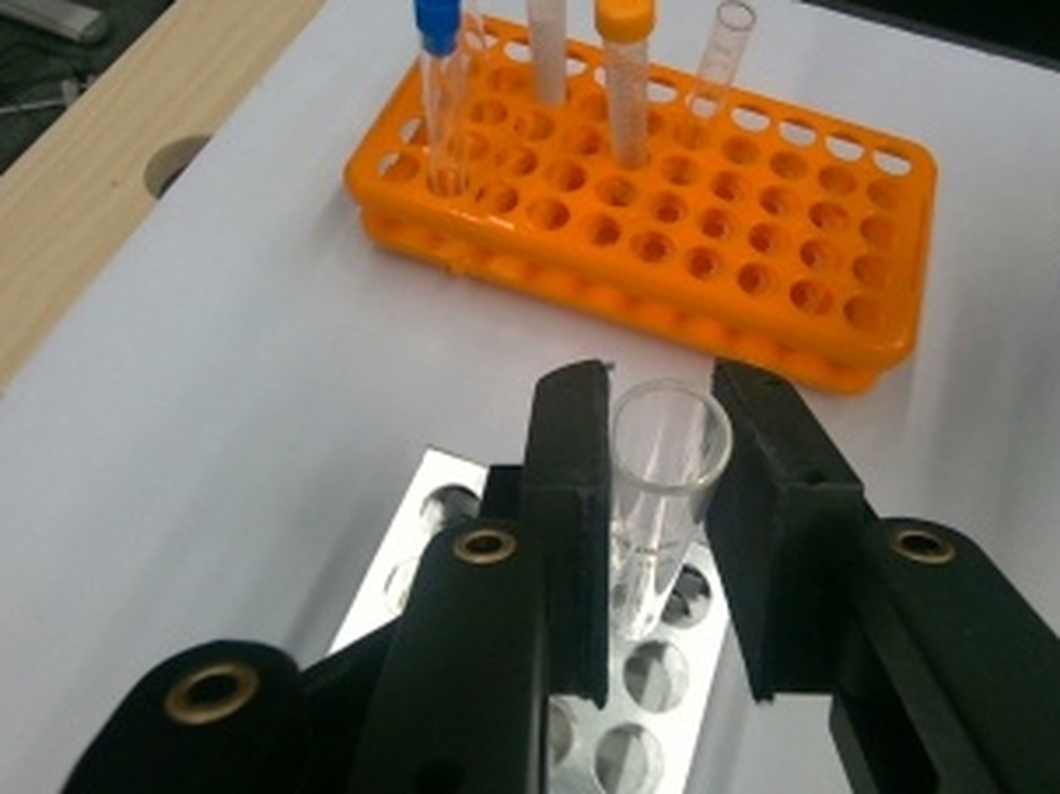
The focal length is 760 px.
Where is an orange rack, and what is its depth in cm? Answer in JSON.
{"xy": [743, 246], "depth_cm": 31.4}
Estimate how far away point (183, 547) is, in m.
0.28
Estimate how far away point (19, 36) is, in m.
1.33
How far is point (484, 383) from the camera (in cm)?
32.9
